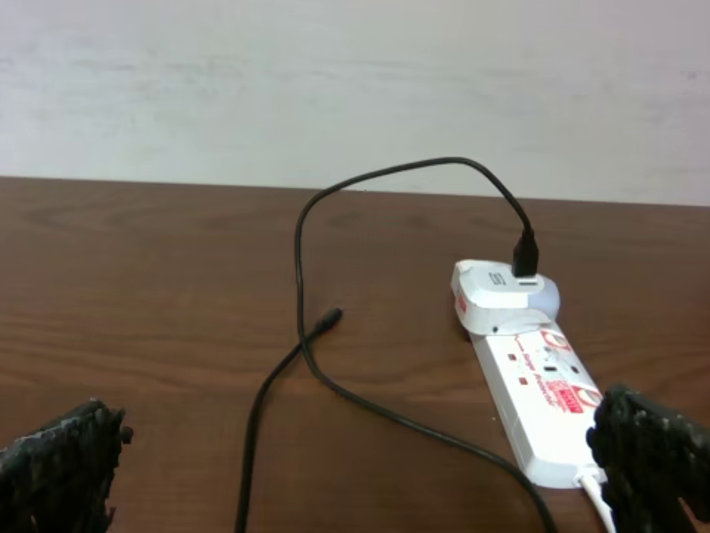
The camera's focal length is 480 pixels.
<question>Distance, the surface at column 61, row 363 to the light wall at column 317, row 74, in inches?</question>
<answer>15.4 in</answer>
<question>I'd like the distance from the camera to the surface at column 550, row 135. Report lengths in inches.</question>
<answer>23.1 in</answer>
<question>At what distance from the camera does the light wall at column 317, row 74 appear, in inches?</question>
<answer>21.3 in</answer>
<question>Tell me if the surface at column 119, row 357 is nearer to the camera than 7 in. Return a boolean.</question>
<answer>false</answer>
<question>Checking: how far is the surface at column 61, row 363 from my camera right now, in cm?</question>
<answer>32.8 cm</answer>
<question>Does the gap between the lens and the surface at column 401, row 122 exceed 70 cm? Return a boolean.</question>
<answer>false</answer>
